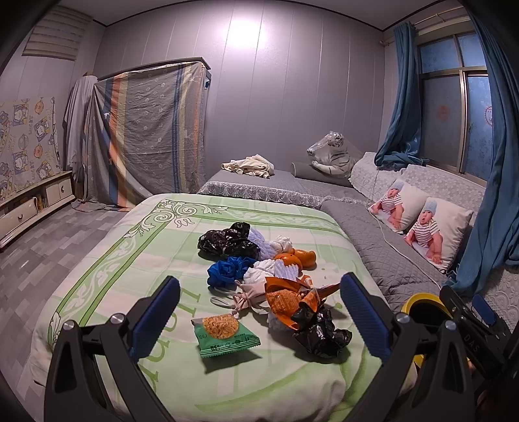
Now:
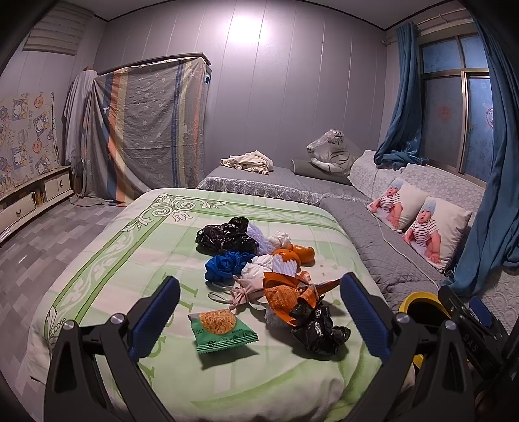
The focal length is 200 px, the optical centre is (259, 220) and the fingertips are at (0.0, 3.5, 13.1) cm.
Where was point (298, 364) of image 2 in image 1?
[300, 367]
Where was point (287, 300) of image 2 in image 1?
[289, 305]
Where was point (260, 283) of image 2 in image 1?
[262, 287]
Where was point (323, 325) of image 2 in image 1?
[325, 329]
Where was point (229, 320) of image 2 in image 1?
[231, 325]
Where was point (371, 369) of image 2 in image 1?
[372, 370]
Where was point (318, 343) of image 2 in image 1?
[320, 346]
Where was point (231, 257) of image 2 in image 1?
[233, 262]
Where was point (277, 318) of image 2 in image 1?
[279, 322]
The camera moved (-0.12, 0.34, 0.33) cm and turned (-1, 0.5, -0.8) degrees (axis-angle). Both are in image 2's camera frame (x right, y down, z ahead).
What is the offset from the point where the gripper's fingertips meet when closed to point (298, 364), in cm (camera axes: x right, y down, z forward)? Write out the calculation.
In image 1: (300, 367)
Lens distortion: too large to triangulate
Depth ≈ 21.0 cm
Right of the camera ≈ 5.1 cm
Down from the camera ≈ 19.0 cm
Offset = (right, down, depth) - fingertips = (5.1, 19.0, 21.0) - (0.0, 3.5, 13.1) = (5.1, 15.5, 7.9) cm
Would closing now pinch that exact spot? no
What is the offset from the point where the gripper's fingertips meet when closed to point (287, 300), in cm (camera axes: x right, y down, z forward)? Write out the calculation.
In image 1: (289, 305)
Lens distortion: small
Without the rotation = (289, 305) rotated by (1, -0.5, 0.8) degrees = (286, 301)
Parallax in x = 286 - 287 = -1 px, too small to triangulate
Depth ≈ 26.3 cm
Right of the camera ≈ 3.9 cm
Down from the camera ≈ 11.2 cm
Offset = (right, down, depth) - fingertips = (3.9, 11.2, 26.3) - (0.0, 3.5, 13.1) = (3.9, 7.7, 13.2) cm
Would closing now pinch that exact spot? no
